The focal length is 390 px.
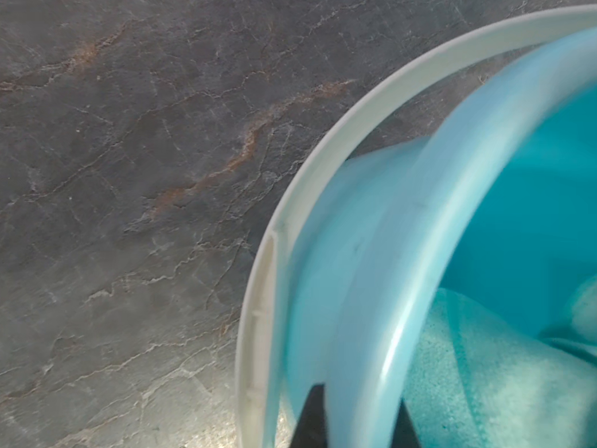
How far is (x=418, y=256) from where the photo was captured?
0.198 feet

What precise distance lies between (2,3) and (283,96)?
0.583ft

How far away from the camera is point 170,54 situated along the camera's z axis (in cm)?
26.8

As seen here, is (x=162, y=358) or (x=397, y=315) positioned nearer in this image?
(x=397, y=315)

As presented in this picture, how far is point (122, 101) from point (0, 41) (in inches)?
2.86

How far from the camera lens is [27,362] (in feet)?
0.795

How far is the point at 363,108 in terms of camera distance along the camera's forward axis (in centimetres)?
13.1

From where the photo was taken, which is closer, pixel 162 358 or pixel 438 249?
pixel 438 249

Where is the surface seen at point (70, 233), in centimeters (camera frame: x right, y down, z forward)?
(-13.4, 0.3, 25.0)

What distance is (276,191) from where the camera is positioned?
280mm

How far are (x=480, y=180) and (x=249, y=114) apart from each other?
0.236 m

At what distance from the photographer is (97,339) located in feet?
0.822

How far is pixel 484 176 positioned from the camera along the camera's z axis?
0.203 feet

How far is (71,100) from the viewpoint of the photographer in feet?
0.831

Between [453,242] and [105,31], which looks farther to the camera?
[105,31]

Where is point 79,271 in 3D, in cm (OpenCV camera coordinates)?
(-12.8, 2.5, 25.0)

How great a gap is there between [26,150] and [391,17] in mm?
278

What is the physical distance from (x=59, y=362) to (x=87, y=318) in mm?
25

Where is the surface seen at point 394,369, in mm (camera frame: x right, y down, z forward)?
(16, 21, 62)

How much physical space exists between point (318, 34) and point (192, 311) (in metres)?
0.211

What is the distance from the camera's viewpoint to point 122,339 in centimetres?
25.4
